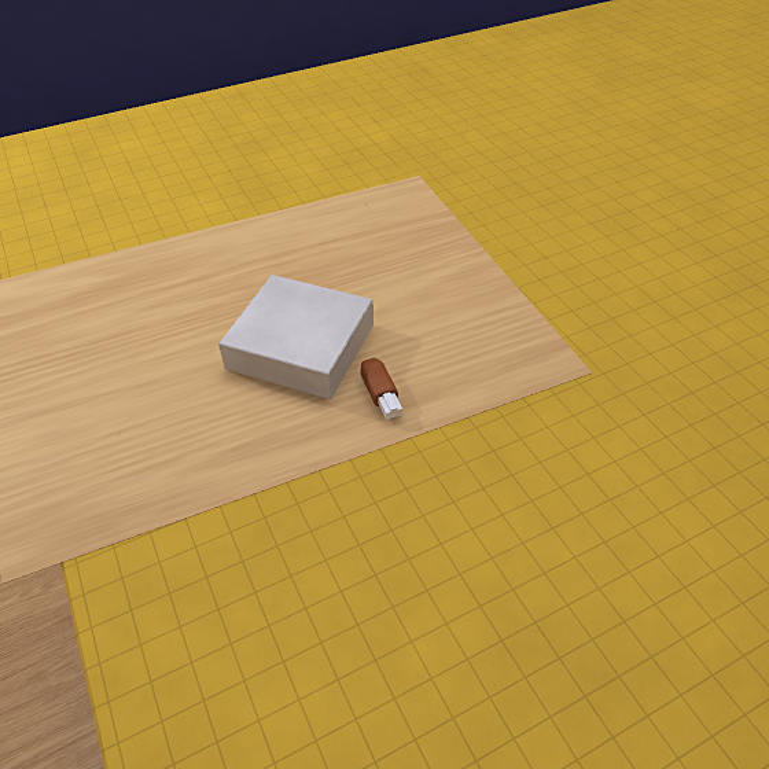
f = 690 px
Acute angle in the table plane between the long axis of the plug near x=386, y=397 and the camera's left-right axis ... 70 deg
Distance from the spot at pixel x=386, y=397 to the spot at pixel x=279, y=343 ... 3.3 inches
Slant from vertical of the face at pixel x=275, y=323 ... 90 deg
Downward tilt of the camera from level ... 48 deg
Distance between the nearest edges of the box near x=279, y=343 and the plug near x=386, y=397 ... 0.4 inches
